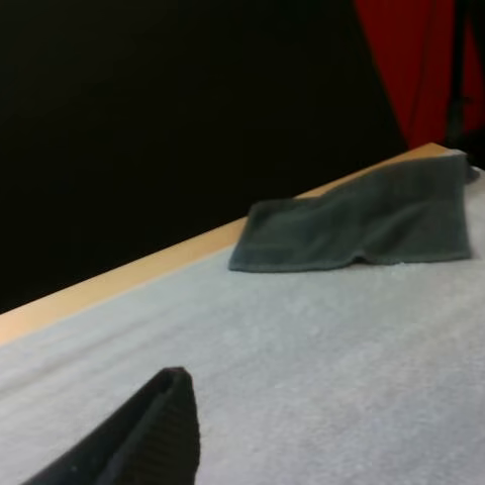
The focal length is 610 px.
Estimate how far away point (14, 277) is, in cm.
102.4
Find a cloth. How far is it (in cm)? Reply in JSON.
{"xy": [355, 374], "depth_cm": 54.2}
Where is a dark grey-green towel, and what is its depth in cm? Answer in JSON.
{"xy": [400, 212], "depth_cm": 76.5}
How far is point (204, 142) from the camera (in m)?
1.072
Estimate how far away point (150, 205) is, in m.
1.076
